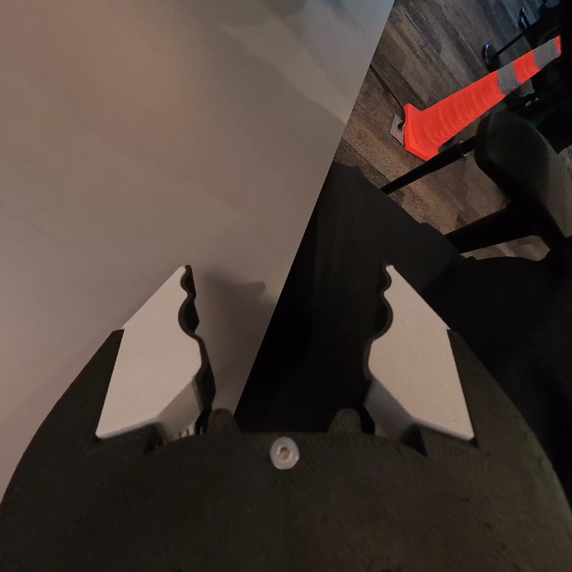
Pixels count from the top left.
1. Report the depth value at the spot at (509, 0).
100 in
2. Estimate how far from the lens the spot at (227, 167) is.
8 in
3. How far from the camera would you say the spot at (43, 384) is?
5 in
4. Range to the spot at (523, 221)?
12 in
